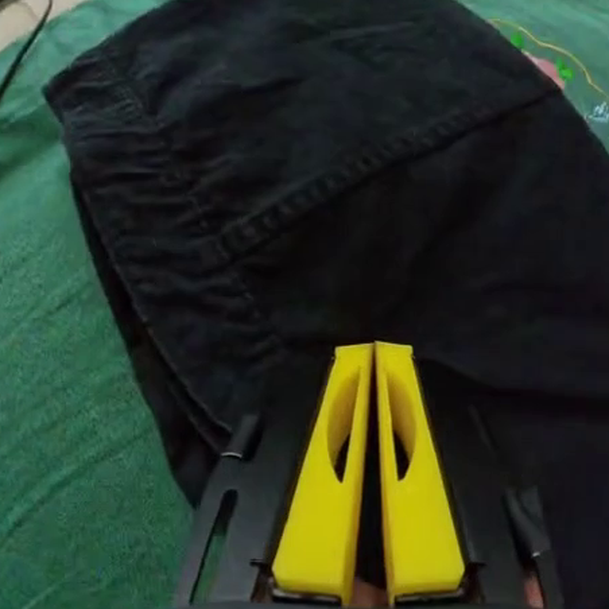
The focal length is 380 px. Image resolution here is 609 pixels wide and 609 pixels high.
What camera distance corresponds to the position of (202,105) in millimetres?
201

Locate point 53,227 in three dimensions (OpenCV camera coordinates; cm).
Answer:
(-16.6, -5.4, 22.4)

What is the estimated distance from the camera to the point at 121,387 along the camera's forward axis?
0.188m

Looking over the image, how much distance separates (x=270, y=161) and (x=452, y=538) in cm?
18.9

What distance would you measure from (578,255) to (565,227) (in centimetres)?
2.0

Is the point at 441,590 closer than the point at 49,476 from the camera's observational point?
Yes

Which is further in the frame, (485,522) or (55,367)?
(55,367)

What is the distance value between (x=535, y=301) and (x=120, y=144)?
249 mm

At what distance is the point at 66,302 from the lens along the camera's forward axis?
204 millimetres

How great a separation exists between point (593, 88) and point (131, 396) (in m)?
0.476

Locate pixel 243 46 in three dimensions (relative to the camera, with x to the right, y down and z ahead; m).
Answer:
(-0.046, -0.169, 0.222)

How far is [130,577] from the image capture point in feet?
0.509

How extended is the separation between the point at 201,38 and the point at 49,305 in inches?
7.48

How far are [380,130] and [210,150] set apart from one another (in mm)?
95

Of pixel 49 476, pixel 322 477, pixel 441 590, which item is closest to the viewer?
pixel 441 590

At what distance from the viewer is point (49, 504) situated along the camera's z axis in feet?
0.548

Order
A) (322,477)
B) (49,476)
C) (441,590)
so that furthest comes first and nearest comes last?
1. (49,476)
2. (322,477)
3. (441,590)

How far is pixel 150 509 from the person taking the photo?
0.168m

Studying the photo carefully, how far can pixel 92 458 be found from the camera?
0.176m

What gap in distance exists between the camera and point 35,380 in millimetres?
189

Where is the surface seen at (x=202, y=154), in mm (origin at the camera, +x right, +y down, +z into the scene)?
(-56, -81, 198)

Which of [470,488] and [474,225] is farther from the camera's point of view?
[474,225]

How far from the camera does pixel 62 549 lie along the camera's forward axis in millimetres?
159
